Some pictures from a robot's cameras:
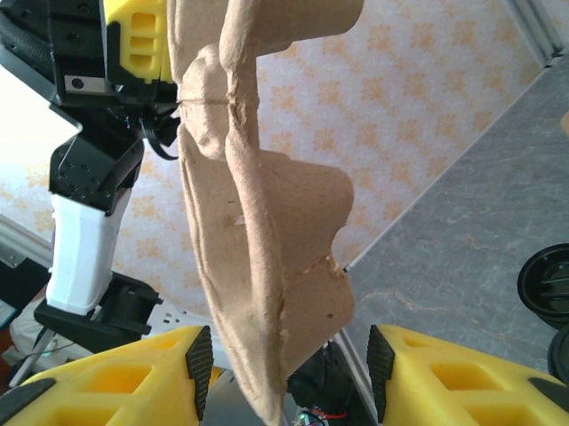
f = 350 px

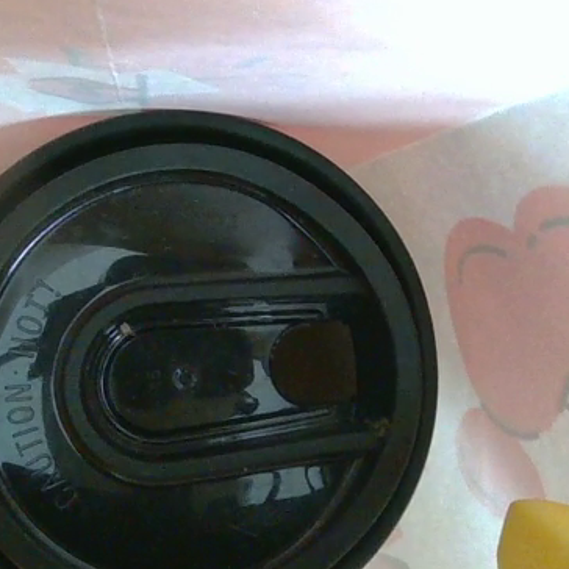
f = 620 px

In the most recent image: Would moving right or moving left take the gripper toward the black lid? left
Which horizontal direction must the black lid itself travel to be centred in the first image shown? left
